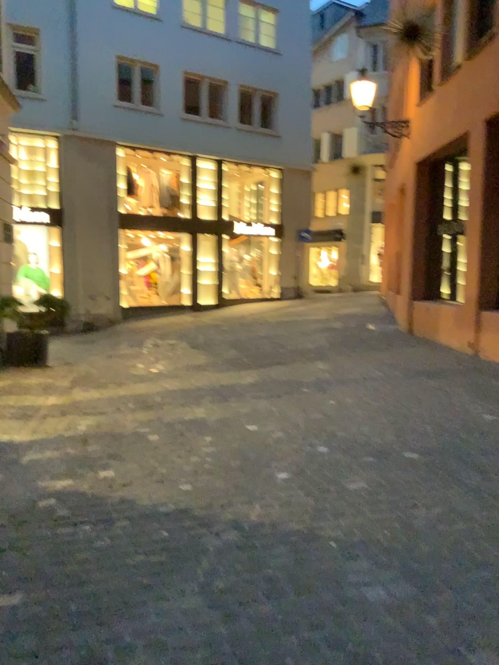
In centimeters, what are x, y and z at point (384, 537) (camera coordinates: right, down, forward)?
(62, 98, 254)

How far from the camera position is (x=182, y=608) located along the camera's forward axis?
6.83 feet

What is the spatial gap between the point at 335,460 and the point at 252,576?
1454 millimetres

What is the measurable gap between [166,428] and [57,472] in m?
1.11

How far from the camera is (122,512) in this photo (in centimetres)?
293

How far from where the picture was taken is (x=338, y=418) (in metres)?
4.63

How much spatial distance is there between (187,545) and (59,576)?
1.83ft

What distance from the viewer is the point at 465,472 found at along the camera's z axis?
10.7 feet

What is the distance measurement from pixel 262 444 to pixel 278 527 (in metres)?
1.34

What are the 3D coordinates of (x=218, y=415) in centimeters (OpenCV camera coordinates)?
(-27, 80, 489)

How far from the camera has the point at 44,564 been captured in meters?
2.44

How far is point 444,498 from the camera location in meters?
2.92

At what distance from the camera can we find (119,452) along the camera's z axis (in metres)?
3.94

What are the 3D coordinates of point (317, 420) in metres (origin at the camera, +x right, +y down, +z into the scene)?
(0.57, 0.80, 4.59)

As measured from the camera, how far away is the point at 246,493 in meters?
3.11

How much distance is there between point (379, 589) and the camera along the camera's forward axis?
2135 mm

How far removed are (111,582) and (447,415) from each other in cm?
313
